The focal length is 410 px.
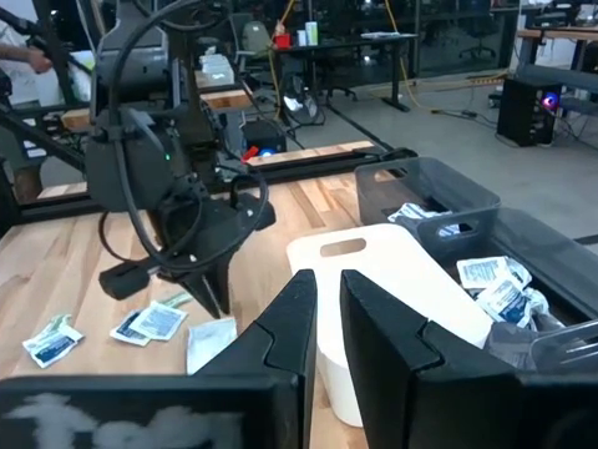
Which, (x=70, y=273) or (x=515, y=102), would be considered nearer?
(x=70, y=273)

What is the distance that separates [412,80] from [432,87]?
25.9cm

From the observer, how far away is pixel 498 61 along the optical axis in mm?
4560

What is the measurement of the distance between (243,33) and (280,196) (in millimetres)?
3559

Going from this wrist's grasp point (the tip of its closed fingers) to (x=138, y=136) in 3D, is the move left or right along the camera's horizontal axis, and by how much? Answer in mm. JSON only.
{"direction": "left", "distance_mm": 125}

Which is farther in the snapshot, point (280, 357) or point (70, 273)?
point (70, 273)

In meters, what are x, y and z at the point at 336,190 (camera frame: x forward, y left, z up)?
(0.763, -0.072, 0.065)

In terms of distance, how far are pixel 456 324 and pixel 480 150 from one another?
3124 millimetres

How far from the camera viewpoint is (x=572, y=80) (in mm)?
2614

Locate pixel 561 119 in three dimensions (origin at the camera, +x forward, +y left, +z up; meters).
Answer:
(3.152, -2.065, 0.829)

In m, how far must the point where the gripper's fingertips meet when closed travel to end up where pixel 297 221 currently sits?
0.56

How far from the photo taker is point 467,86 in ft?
15.13

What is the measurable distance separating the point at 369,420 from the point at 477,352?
3.0 cm

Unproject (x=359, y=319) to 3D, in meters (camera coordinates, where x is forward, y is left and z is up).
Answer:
(0.085, -0.013, -0.020)

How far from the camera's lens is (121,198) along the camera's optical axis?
29.2 cm

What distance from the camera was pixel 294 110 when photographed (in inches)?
152.61

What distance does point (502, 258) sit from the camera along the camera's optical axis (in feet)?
1.42

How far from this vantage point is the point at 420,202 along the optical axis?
67.5 cm

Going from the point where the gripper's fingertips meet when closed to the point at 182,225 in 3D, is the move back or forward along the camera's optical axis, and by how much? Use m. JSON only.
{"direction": "forward", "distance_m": 0.227}

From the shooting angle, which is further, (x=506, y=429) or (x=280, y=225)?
(x=280, y=225)

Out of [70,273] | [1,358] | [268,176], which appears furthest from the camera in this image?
[268,176]

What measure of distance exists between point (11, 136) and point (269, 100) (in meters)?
3.31

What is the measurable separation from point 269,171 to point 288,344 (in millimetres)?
789

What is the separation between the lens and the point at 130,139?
11.38 inches

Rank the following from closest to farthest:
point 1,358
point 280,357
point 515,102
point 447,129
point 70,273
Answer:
point 280,357 → point 1,358 → point 70,273 → point 515,102 → point 447,129

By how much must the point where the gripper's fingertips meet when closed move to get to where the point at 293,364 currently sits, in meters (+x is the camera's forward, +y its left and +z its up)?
(-0.048, 0.011, -0.003)

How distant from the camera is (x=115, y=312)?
1.612 feet
